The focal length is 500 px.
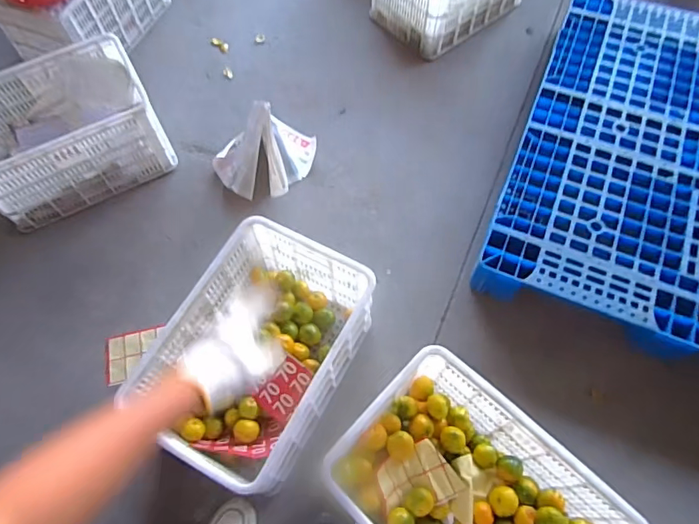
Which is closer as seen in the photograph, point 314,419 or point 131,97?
point 314,419

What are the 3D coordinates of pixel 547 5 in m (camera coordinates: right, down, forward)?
(0.795, -1.032, 2.013)

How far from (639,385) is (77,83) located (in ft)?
6.281

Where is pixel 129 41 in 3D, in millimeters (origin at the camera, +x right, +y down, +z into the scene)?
(-838, -838, 1872)

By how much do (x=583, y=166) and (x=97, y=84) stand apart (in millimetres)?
1543

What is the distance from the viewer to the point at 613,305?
126.7 cm

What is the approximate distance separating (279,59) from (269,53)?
0.051 meters

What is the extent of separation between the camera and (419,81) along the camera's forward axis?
6.058ft

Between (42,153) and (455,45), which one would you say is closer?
(42,153)

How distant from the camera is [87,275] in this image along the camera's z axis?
1.421 metres

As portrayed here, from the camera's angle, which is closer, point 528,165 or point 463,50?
point 528,165

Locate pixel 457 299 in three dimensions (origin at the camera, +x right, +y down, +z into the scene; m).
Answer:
(0.305, 0.104, 1.411)

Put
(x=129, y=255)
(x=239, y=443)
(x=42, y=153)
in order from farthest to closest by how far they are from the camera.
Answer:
(x=129, y=255) → (x=42, y=153) → (x=239, y=443)

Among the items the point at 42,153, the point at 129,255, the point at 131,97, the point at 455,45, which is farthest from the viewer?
the point at 455,45

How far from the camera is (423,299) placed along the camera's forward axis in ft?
4.700

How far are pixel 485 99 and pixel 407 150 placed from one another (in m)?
0.354

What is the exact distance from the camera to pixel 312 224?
150.6cm

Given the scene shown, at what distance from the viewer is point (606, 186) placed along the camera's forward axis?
1420 millimetres

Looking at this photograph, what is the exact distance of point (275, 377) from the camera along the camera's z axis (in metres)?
1.207

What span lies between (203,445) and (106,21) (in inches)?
59.22

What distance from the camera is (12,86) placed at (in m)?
1.495

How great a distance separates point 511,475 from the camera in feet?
3.755

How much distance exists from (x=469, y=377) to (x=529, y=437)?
0.167 meters
